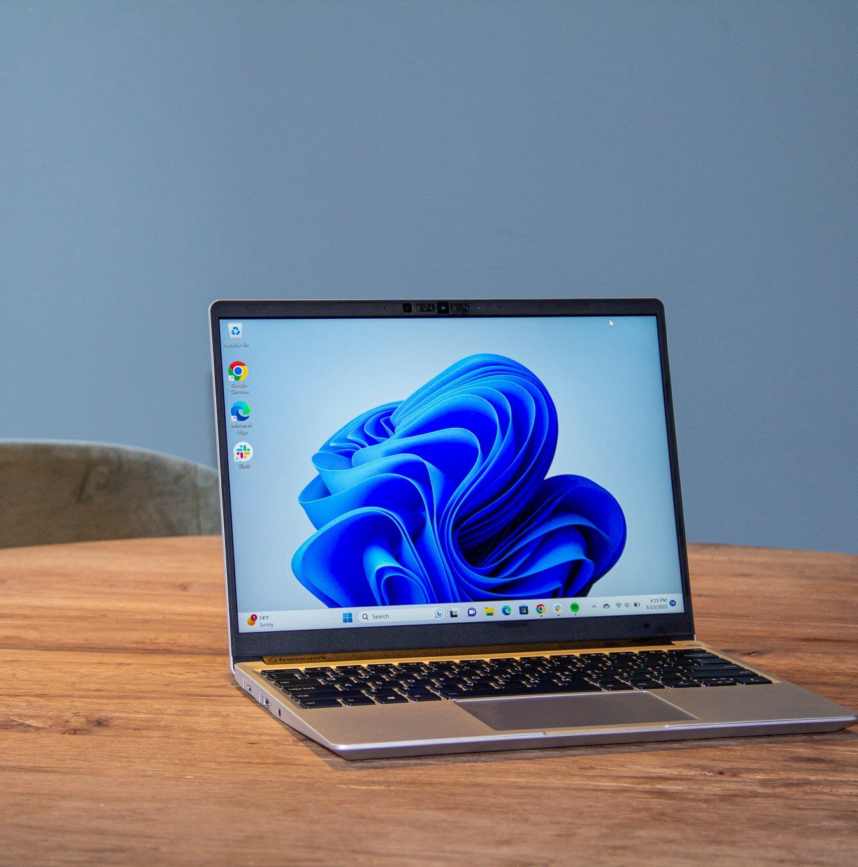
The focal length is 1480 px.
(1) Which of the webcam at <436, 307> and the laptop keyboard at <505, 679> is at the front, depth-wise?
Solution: the laptop keyboard
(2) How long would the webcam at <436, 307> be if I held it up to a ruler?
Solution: 1.7 inches
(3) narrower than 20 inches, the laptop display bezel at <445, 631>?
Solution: yes
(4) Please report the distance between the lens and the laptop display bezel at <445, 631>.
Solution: 34.5 inches
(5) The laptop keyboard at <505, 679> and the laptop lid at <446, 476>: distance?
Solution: 5.6 inches
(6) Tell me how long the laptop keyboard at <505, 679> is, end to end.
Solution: 10.6 inches
